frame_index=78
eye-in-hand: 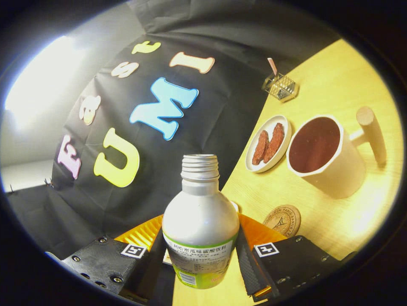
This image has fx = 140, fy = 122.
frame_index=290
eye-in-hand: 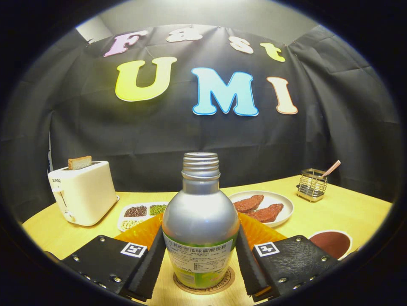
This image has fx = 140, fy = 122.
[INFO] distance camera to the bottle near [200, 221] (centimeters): 8
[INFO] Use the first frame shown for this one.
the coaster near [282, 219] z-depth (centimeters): 20
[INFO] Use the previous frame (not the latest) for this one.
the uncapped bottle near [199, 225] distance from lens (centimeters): 8
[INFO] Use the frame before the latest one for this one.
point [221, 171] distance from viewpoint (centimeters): 66
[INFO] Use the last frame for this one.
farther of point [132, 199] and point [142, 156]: point [142, 156]
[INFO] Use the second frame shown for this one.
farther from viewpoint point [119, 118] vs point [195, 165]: point [119, 118]
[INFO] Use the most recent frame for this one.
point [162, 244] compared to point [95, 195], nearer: point [162, 244]
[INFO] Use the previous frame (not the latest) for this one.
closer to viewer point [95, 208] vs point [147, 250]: point [147, 250]
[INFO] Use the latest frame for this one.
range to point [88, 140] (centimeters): 48
